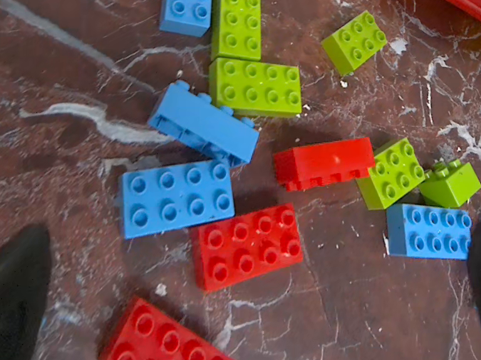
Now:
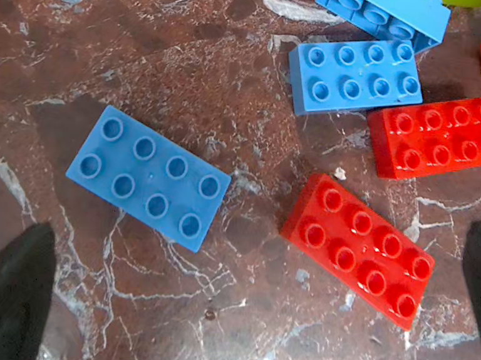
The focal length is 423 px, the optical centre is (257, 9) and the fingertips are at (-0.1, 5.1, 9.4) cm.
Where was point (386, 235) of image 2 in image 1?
[192, 350]
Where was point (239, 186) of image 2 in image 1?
[58, 319]
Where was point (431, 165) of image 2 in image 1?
[237, 274]
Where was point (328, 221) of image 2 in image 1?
[141, 345]
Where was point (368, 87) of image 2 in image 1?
[186, 208]
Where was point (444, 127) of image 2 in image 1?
[251, 237]
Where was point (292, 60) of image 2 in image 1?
[120, 185]
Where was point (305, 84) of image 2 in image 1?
[128, 211]
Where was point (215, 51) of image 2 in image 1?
[43, 182]
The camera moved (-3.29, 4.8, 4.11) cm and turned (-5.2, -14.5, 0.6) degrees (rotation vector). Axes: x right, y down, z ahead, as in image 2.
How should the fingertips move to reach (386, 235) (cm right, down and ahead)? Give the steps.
Match in image 1: (192, 350)
Lens distortion: small
Corrected for the turn = (192, 350) rotated by (5.2, 14.5, -0.6) degrees = (304, 289)
Parallax in x = 304 - 386 = -82 px
Pixels from centre = 304 - 257 = 47 px
Depth = (focal length × move right - pixels from centre × move ahead) / parallax = (423 × (-3.29) - 47 × 4.11) / (-82) = (-1391.67 - 193.17) / (-82) = -1584.84 / (-82) = 19.3 cm
Right of the camera ≈ 5.9 cm
Down from the camera ≈ 9.7 cm
From the fingertips = (right, down, depth) - fingertips = (5.9, 9.7, 19.3) - (-0.1, 5.1, 9.4) = (6.0, 4.6, 9.9) cm
Is that point where the fingertips would close? no
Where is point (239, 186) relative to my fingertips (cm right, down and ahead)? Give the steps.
Match in image 1: (58, 319)
Lens distortion: small, but non-square pixels can throw off triangulation
Estimated depth ≈ 20.7 cm
Right of the camera ≈ -0.9 cm
Down from the camera ≈ 8.1 cm
From the fingertips = (right, down, depth) - fingertips = (-0.9, 8.1, 20.7) - (-0.1, 5.1, 9.4) = (-0.8, 3.0, 11.3) cm
Is that point where the fingertips would close? no
